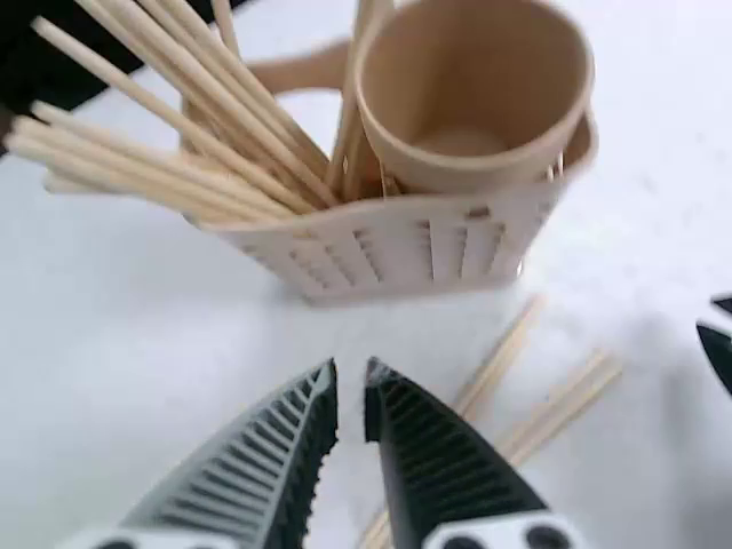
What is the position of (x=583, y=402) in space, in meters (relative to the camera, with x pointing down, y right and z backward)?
(0.071, 0.123, -0.294)

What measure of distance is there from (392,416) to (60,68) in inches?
27.44

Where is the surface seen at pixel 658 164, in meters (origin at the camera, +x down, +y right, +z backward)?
(-0.069, 0.180, -0.321)

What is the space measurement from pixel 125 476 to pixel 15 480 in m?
0.080

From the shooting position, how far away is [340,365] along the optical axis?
1.051 feet

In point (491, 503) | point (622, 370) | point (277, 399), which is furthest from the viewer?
point (622, 370)

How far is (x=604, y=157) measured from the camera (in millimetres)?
327

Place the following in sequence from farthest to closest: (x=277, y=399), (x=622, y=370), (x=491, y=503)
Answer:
(x=622, y=370)
(x=277, y=399)
(x=491, y=503)

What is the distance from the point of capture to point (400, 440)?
0.336 ft

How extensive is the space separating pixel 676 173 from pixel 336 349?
0.235 metres

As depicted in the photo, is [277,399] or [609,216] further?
[609,216]

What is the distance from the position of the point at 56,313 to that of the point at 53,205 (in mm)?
82

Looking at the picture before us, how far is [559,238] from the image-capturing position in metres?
0.318

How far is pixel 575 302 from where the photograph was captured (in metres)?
0.307

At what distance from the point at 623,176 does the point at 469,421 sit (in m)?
0.178

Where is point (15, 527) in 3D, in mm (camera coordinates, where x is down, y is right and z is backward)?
(163, -228, -332)

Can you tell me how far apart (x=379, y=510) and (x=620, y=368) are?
0.160m

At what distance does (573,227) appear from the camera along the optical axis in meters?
0.318

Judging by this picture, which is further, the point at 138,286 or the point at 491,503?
the point at 138,286

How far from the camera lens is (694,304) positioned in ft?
0.975

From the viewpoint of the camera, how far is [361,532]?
29.8 cm

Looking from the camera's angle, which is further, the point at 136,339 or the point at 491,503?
the point at 136,339

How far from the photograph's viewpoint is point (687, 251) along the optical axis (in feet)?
1.001
